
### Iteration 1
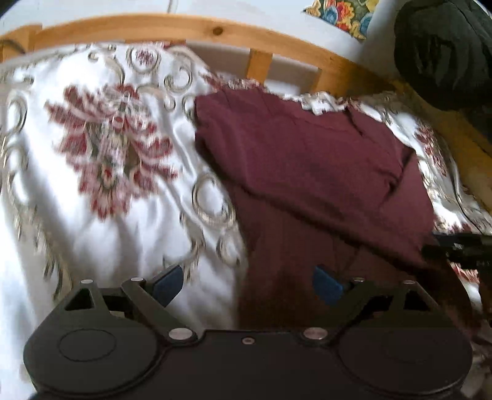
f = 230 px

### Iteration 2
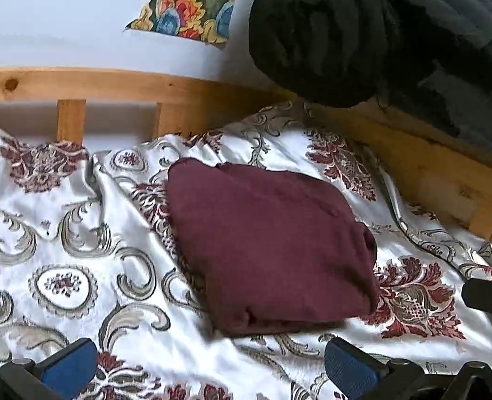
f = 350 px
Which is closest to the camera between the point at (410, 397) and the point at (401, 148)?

the point at (410, 397)

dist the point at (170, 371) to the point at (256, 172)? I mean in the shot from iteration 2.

326mm

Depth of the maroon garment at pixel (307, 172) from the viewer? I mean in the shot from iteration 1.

305mm

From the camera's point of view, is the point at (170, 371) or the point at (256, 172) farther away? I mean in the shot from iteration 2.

the point at (256, 172)

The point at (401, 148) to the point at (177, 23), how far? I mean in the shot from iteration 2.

518mm

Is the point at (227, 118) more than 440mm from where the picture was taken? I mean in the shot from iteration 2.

yes

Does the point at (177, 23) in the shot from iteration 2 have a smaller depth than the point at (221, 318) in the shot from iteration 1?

no

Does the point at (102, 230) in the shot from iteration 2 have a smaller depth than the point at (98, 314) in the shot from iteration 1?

no

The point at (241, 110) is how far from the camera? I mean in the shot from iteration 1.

349mm

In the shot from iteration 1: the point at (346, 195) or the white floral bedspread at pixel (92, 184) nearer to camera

the white floral bedspread at pixel (92, 184)

